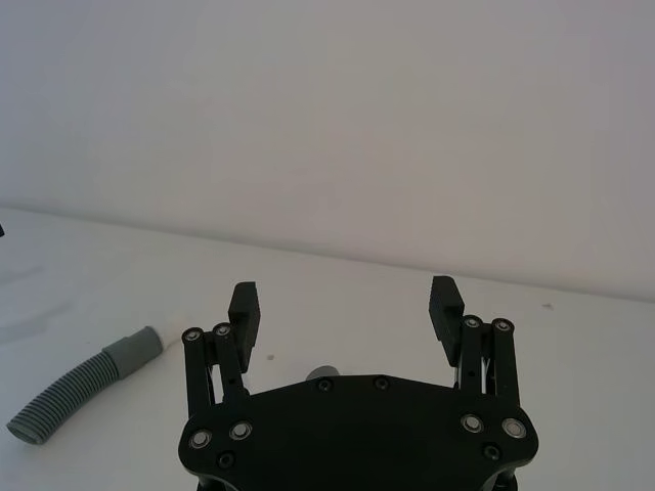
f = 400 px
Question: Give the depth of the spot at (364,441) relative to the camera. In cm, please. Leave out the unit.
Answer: 10.1

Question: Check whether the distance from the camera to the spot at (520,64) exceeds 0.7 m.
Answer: no

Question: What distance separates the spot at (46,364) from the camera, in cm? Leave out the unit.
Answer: 30.6

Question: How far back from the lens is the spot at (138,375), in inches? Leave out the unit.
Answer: 11.8

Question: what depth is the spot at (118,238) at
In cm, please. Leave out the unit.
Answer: 46.7

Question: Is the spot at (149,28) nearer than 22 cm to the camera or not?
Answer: no

